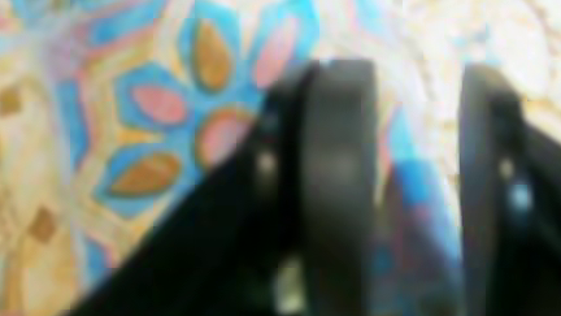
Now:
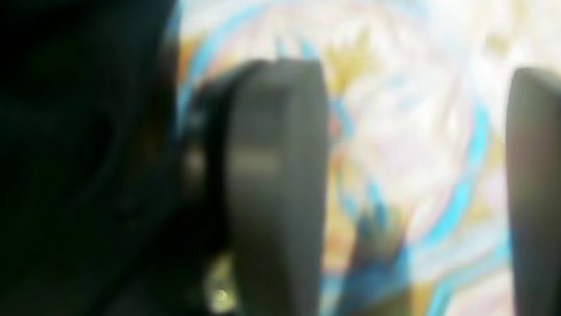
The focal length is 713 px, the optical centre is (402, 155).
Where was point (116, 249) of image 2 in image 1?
on the gripper
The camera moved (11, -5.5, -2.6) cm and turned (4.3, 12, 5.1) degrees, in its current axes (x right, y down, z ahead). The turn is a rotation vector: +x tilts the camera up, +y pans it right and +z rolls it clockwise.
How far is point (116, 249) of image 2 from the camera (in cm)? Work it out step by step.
Same point in image 1: it moves with the camera, so can't triangulate
Depth by eye: about 7.7 cm
